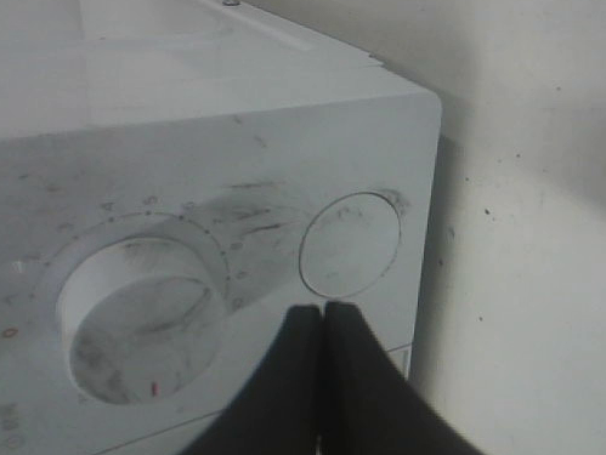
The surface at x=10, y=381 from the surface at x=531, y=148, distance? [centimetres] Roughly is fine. 15
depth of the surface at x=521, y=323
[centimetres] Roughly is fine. 19
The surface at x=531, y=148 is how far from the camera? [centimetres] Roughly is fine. 17
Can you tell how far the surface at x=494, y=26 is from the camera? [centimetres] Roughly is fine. 17
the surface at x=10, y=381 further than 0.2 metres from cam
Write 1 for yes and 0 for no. 0
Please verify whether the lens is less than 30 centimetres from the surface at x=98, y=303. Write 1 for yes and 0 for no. 1
